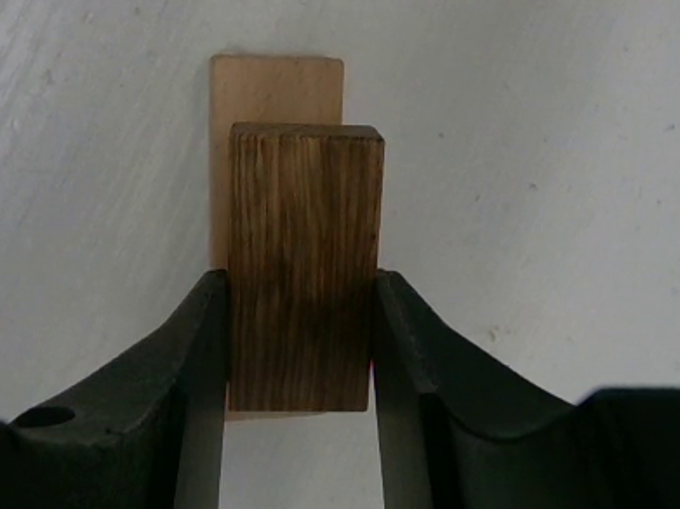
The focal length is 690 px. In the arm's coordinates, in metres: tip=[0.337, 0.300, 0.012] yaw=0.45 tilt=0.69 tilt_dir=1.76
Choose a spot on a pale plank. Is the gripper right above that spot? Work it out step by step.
Pale plank: at (277, 89)
Where the gripper would land: (306, 270)
Gap right in the image ≈ -0.004 m
Gap up in the image ≈ 0.038 m
Image right, in the arm's axes = (cos(yaw), sin(yaw)) = (cos(0.45), sin(0.45)) = (0.900, 0.435)
Image up, in the arm's axes = (-sin(yaw), cos(yaw)) = (-0.435, 0.900)
Move = gap right * image right + gap up * image up = -0.004 * (0.900, 0.435) + 0.038 * (-0.435, 0.900) = (-0.020, 0.032) m
New position = tip + move = (0.337, 0.300) + (-0.020, 0.032) = (0.317, 0.332) m
Distance to move = sqrt((-0.020)^2 + 0.032^2) = 0.038 m
Lined up (within 0.02 m)? 0.038 >= 0.02, so no
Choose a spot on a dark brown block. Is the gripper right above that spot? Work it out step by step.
Dark brown block: at (303, 256)
Where the gripper would land: (306, 270)
Gap right in the image ≈ -0.003 m
Gap up in the image ≈ 0.007 m
Image right, in the arm's axes = (cos(yaw), sin(yaw)) = (cos(0.45), sin(0.45)) = (0.900, 0.435)
Image up, in the arm's axes = (-sin(yaw), cos(yaw)) = (-0.435, 0.900)
Move = gap right * image right + gap up * image up = -0.003 * (0.900, 0.435) + 0.007 * (-0.435, 0.900) = (-0.006, 0.005) m
New position = tip + move = (0.337, 0.300) + (-0.006, 0.005) = (0.331, 0.305) m
Distance to move = sqrt((-0.006)^2 + 0.005^2) = 0.008 m
Lined up (within 0.02 m)? 0.008 < 0.02, so yes
